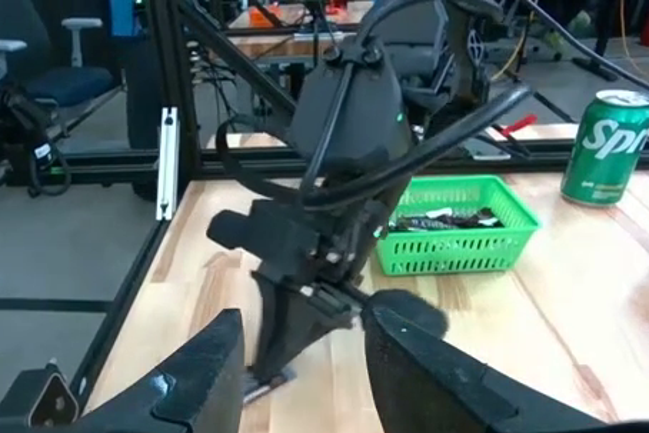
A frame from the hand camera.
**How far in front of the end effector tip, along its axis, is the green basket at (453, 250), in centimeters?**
about 31.2 cm

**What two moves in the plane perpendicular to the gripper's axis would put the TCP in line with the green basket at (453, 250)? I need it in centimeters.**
right 16.0 cm, then down 9.5 cm

